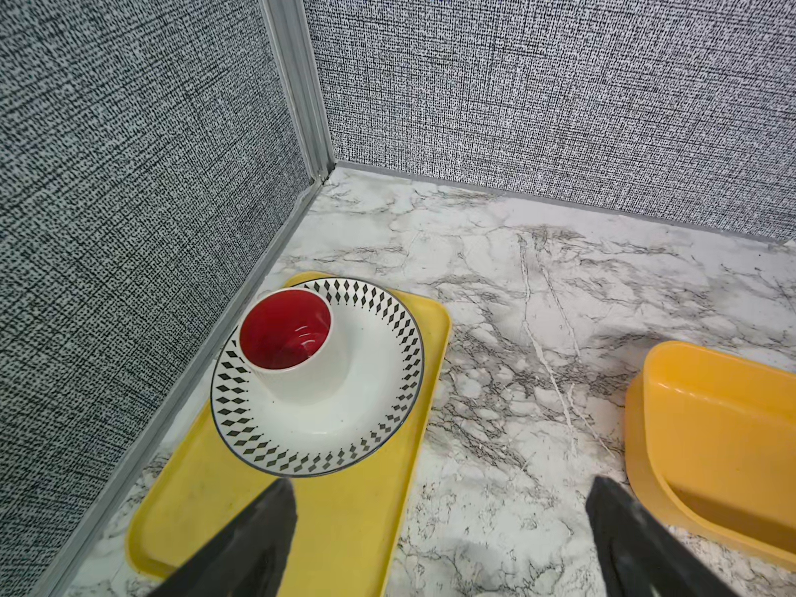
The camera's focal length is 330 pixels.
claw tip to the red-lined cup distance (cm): 28
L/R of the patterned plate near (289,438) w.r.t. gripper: left
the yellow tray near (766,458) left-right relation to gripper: right
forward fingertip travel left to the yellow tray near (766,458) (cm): 17
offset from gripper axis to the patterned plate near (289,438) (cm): left: 14, down: 16
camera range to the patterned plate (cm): 31
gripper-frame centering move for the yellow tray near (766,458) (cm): right: 33, down: 19
